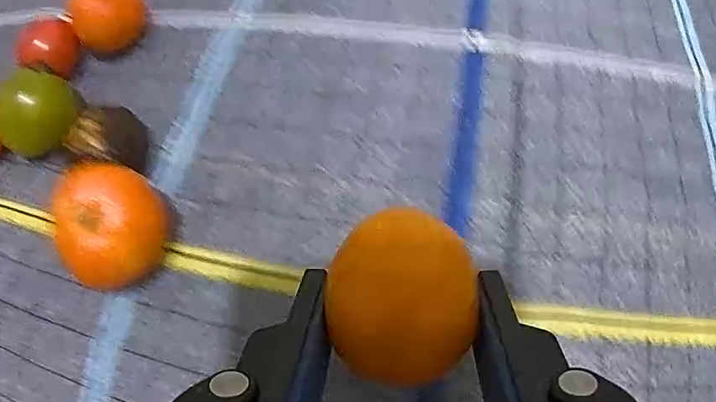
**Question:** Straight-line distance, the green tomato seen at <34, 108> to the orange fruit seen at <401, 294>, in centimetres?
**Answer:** Roughly 16.2 cm.

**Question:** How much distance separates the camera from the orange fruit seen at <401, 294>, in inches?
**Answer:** Roughly 3.9 in.

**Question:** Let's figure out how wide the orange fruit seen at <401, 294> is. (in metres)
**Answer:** Roughly 0.031 m.

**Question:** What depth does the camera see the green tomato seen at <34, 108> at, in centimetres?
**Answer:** Roughly 16.4 cm.

